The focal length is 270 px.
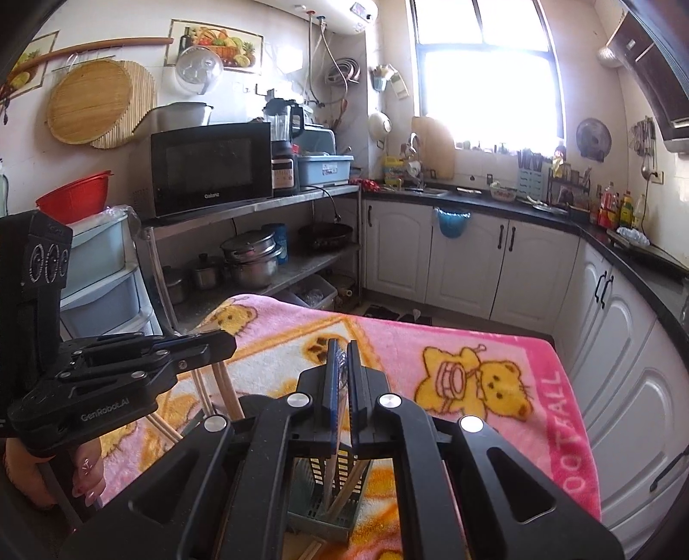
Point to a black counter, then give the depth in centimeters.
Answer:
(531, 213), 104.2 centimeters

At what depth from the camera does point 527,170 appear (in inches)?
51.66

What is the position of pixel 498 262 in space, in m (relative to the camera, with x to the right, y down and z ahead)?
(0.814, -0.107, 1.196)

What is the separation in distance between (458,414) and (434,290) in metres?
1.212

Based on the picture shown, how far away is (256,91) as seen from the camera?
1.092 meters

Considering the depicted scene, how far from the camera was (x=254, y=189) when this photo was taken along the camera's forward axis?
2.522 ft

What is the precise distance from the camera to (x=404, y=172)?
1631mm

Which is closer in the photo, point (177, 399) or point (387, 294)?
point (177, 399)

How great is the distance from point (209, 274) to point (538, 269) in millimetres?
1559

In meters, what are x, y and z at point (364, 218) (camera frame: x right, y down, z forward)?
(0.133, -0.391, 1.543)

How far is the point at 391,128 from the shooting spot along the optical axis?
1718 mm

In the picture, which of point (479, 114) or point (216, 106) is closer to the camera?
point (216, 106)

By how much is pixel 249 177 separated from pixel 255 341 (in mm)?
520

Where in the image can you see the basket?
(332,504)

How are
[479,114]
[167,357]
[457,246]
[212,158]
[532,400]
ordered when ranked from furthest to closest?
1. [479,114]
2. [457,246]
3. [212,158]
4. [532,400]
5. [167,357]

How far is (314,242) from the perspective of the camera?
134.4 cm

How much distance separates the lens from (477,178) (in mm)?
1556

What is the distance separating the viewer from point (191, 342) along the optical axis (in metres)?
0.134

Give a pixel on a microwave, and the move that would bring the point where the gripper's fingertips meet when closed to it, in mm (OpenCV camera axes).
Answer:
(207, 168), offset (-401, -379, 530)

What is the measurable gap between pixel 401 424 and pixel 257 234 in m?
1.111
